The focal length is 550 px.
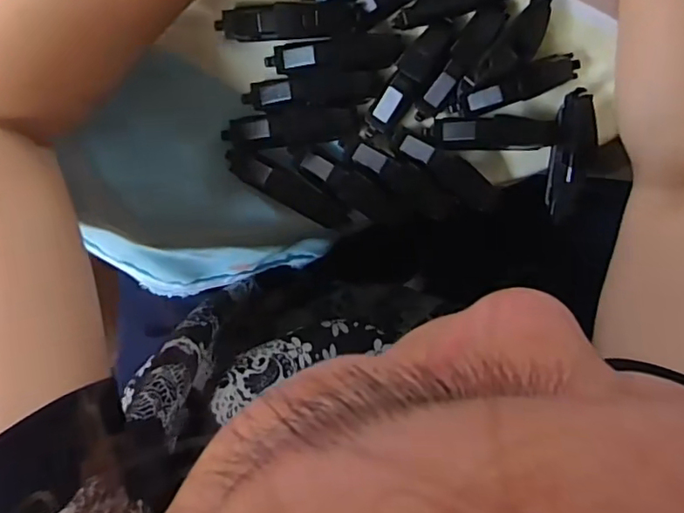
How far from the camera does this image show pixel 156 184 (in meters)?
0.33

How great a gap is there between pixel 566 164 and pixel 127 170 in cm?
26.5

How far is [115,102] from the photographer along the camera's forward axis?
312 mm

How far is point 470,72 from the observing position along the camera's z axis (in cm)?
31.0

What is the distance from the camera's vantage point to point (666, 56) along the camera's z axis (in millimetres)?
310

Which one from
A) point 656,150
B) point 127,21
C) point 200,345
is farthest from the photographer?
point 656,150

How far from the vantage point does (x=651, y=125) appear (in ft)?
1.07

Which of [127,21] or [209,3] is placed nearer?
[127,21]

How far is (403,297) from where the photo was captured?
1.449 feet

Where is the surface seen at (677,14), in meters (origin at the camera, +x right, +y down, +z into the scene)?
(0.184, -0.132, 0.299)

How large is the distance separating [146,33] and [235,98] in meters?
0.07

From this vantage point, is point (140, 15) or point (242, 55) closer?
point (140, 15)

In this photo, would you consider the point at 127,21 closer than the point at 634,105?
Yes

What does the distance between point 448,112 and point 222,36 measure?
0.14 metres

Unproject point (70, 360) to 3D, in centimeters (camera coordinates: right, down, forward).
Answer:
(-11.6, 4.5, 23.4)

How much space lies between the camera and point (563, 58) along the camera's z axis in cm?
33.0

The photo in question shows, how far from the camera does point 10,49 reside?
232 millimetres

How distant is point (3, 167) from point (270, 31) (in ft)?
0.50

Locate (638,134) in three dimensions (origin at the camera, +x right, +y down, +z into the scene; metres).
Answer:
(0.182, -0.075, 0.336)

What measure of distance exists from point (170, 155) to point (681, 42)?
298mm

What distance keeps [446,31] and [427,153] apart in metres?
0.07

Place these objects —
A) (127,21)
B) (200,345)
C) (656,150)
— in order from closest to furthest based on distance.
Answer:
(127,21)
(200,345)
(656,150)

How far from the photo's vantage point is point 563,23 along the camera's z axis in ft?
1.10
